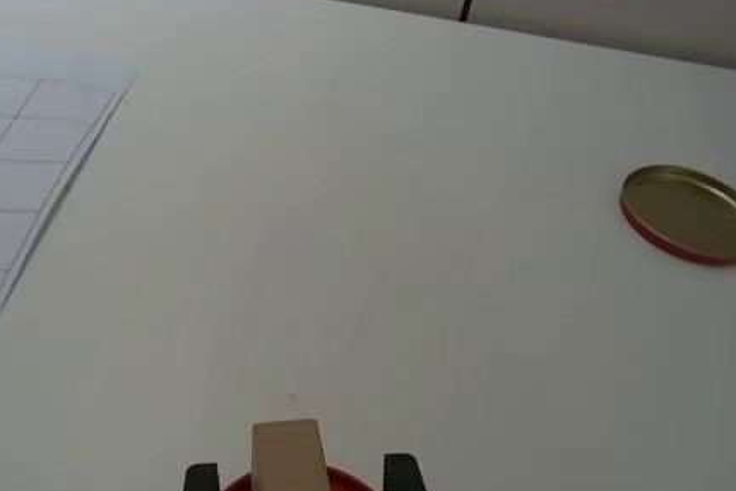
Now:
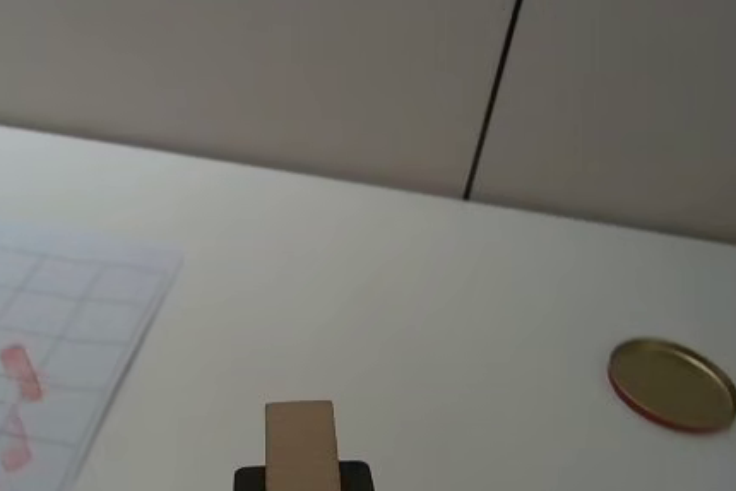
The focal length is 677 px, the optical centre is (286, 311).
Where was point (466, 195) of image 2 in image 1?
[463, 17]
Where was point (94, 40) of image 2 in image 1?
out of view
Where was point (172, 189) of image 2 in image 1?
[122, 0]
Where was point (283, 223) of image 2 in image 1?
[252, 39]
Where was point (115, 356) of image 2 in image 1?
[53, 177]
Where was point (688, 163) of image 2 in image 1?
out of view
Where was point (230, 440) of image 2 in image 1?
[187, 266]
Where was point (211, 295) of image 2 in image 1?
[167, 113]
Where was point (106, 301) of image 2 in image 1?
[43, 118]
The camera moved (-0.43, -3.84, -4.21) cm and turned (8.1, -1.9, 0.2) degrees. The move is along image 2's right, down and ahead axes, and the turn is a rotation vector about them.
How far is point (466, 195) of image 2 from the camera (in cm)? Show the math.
Match in image 1: (463, 17)
Lens distortion: small
With the camera's turn undone = (463, 17) rotated by (-8.1, 1.9, -0.2) degrees = (477, 122)
Parallax in y = 122 - 195 = -73 px
Pixels from centre = 122 - 311 = -189 px
Depth = (focal length * move down - pixels from centre * move ahead) / parallax = (677 * (-3.84) - (-189) * (-4.21)) / (-73) = (-2599.68 - 795.69) / (-73) = -3395.37 / (-73) = 46.5 cm
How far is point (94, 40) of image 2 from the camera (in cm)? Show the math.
Match in image 1: out of view, so can't triangulate
Estimated depth ~ 44.8 cm
